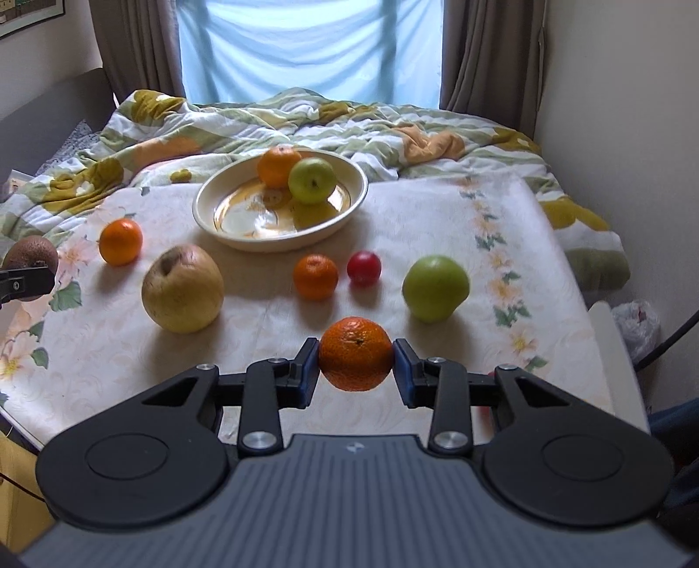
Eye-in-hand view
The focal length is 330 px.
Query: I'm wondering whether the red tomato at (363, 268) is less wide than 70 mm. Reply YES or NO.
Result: YES
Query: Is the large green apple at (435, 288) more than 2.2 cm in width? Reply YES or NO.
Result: YES
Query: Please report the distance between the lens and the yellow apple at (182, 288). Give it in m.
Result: 0.212
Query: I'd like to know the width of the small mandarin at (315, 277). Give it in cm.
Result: 3.8
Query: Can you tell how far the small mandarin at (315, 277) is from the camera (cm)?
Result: 25.8
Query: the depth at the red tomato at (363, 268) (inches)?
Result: 10.8
